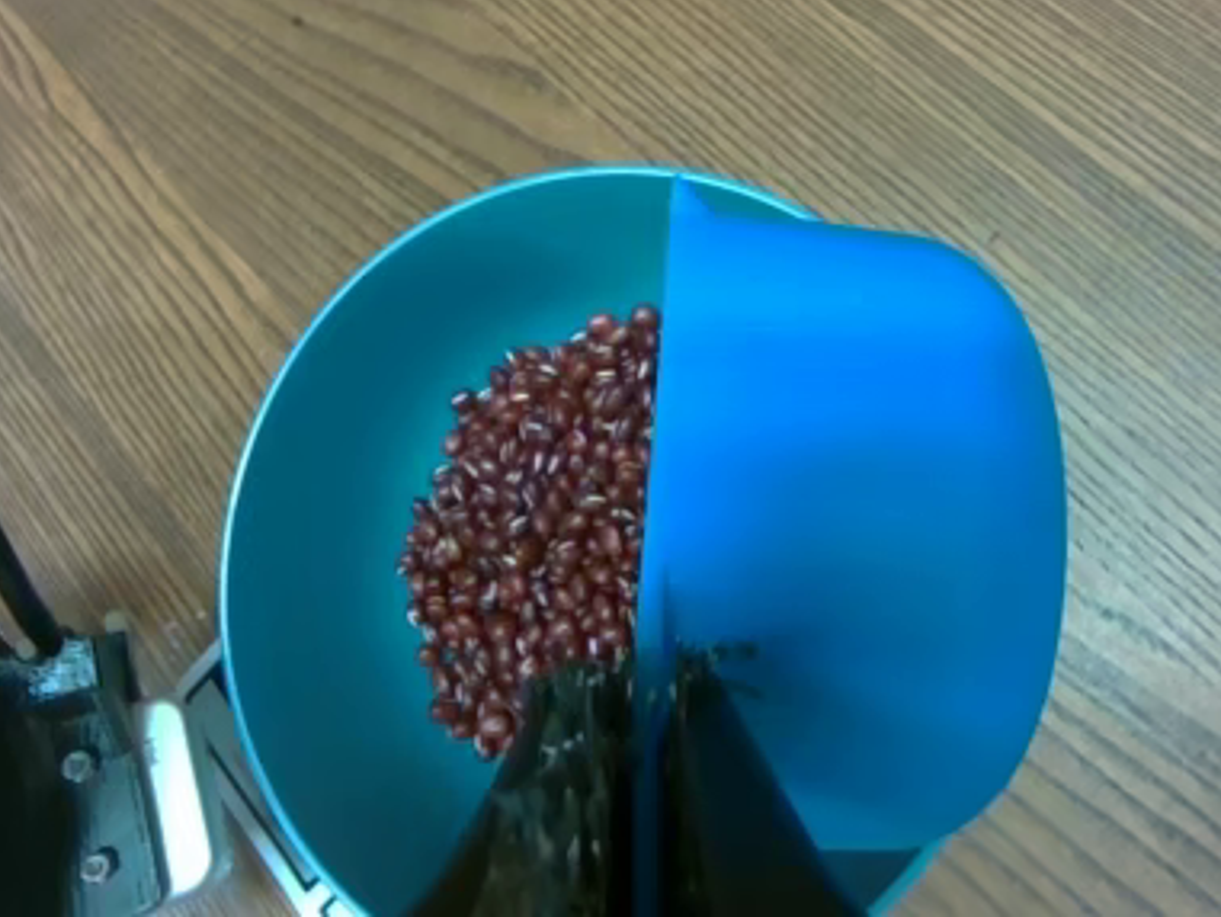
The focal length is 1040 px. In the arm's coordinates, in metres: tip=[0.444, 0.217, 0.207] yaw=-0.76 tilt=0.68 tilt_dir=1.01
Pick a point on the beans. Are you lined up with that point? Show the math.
Beans: at (543, 533)
Going straight down, the gripper lands at: (784, 626)
Offset right in the picture: about -0.056 m
Offset up in the picture: about 0.024 m
Picture right, in the arm's axes = (cos(yaw), sin(yaw)) = (cos(-0.76), sin(-0.76)) = (0.725, -0.689)
Picture up, in the arm's axes = (-sin(yaw), cos(yaw)) = (0.689, 0.725)
Move = offset right * picture right + offset up * picture up = -0.056 * (0.725, -0.689) + 0.024 * (0.689, 0.725) = (-0.024, 0.056) m
Goal = tip + move = (0.444, 0.217) + (-0.024, 0.056) = (0.420, 0.273) m
Length of the move = sqrt((-0.024)^2 + 0.056^2) = 0.061 m
Lined up (within 0.02 m)? 0.061 >= 0.02, so no
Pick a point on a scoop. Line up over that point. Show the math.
Scoop: at (847, 517)
Going straight down, the gripper lands at: (784, 626)
Offset right in the picture: about 0.017 m
Offset up in the picture: about 0.018 m
Picture right, in the arm's axes = (cos(yaw), sin(yaw)) = (cos(-0.76), sin(-0.76)) = (0.725, -0.689)
Picture up, in the arm's axes = (-sin(yaw), cos(yaw)) = (0.689, 0.725)
Move = offset right * picture right + offset up * picture up = 0.017 * (0.725, -0.689) + 0.018 * (0.689, 0.725) = (0.025, 0.001) m
Goal = tip + move = (0.444, 0.217) + (0.025, 0.001) = (0.469, 0.218) m
Length of the move = sqrt(0.025^2 + 0.001^2) = 0.025 m
Lined up before the move (within 0.02 m)? 0.025 >= 0.02, so no
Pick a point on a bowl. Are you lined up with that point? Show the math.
Bowl: at (338, 418)
Going straight down, the gripper lands at: (784, 626)
Offset right in the picture: about -0.102 m
Offset up in the picture: about 0.051 m
Picture right, in the arm's axes = (cos(yaw), sin(yaw)) = (cos(-0.76), sin(-0.76)) = (0.725, -0.689)
Picture up, in the arm's axes = (-sin(yaw), cos(yaw)) = (0.689, 0.725)
Move = offset right * picture right + offset up * picture up = -0.102 * (0.725, -0.689) + 0.051 * (0.689, 0.725) = (-0.039, 0.107) m
Goal = tip + move = (0.444, 0.217) + (-0.039, 0.107) = (0.405, 0.324) m
Length of the move = sqrt((-0.039)^2 + 0.107^2) = 0.114 m
Lined up (within 0.02 m)? 0.114 >= 0.02, so no
